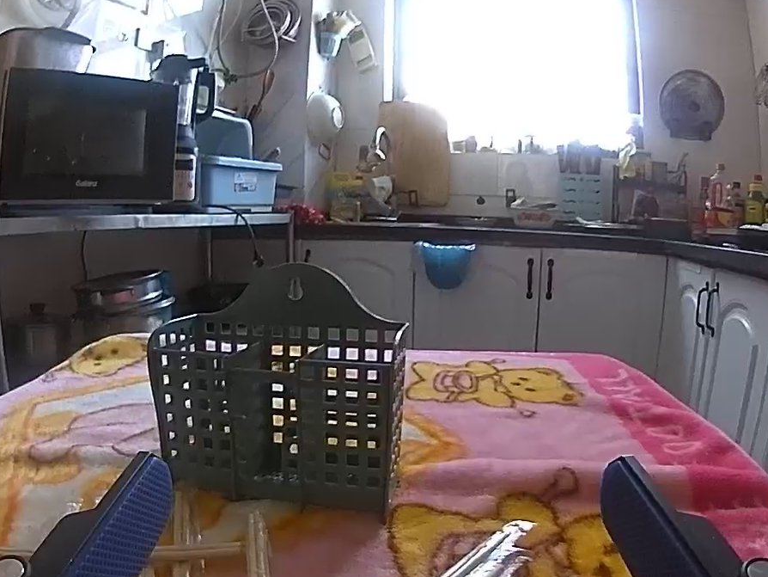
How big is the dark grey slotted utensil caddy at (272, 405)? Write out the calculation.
Real span ≈ 17.3 cm
Opposite edges: (261, 498), (289, 264)
Apparent span = √((289 − 261)² + (498 − 264)²) = 236 px
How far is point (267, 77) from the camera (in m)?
1.94
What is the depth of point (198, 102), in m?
1.29
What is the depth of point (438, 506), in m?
0.35
